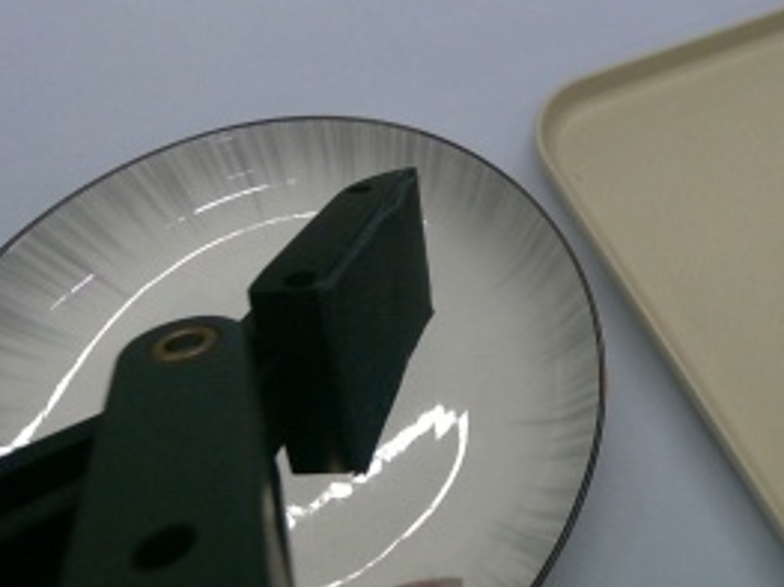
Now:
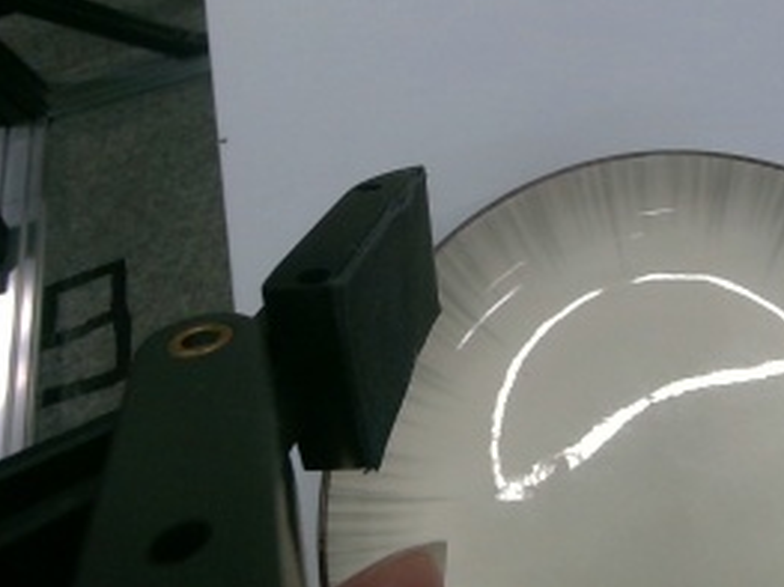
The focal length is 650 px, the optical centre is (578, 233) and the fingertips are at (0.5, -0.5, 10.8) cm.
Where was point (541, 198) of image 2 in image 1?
[166, 163]
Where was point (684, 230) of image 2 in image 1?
[317, 186]
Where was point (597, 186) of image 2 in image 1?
[229, 152]
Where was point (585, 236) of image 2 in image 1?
[222, 197]
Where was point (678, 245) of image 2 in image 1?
[315, 202]
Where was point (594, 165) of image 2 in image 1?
[222, 134]
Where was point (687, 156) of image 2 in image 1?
[313, 122]
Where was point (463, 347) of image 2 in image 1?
[69, 299]
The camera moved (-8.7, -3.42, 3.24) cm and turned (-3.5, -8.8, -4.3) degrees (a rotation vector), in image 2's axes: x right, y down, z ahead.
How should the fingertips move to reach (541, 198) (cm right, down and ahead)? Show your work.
In image 1: (166, 163)
Lens distortion: small
With the camera's turn undone = (166, 163) rotated by (3.5, 8.8, 4.3) degrees = (299, 104)
Disparity in x = 299 - 541 = -242 px
Pixels from centre = 299 - 578 = -279 px
Depth = (focal length * move right - pixels from centre * move ahead) / disparity = (650 * (-8.7) - (-279) * 3.24) / (-242) = (-5655 - (-903.96)) / (-242) = -4751.04 / (-242) = 19.6 cm
Right of the camera = (x - centre x) * depth / focal length = (541 - 578) * 19.6 / 650 = -1.1 cm
Down from the camera = (y - centre y) * depth / focal length = (198 - 233) * 19.6 / 650 = -1.1 cm
Offset = (right, down, depth) - fingertips = (-1.1, -1.1, 19.6) - (0.5, -0.5, 10.8) = (-1.6, -0.6, 8.8) cm
If I closed now, would that point be between the fingertips? no
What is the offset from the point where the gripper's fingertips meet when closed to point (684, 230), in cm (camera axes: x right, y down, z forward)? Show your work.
In image 1: (317, 186)
Lens distortion: small
With the camera's turn undone = (317, 186) rotated by (3.5, 8.8, 4.3) degrees = (431, 134)
Disparity in x = 431 - 684 = -253 px
Pixels from centre = 431 - 578 = -147 px
Depth = (focal length * move right - pixels from centre * move ahead) / disparity = (650 * (-8.7) - (-147) * 3.24) / (-253) = (-5655 - (-476.28)) / (-253) = -5178.72 / (-253) = 20.5 cm
Right of the camera = (x - centre x) * depth / focal length = (684 - 578) * 20.5 / 650 = 3.3 cm
Down from the camera = (y - centre y) * depth / focal length = (230 - 233) * 20.5 / 650 = -0.1 cm
Offset = (right, down, depth) - fingertips = (3.3, -0.1, 20.5) - (0.5, -0.5, 10.8) = (2.8, 0.4, 9.7) cm
If I closed now, would that point be between the fingertips? no
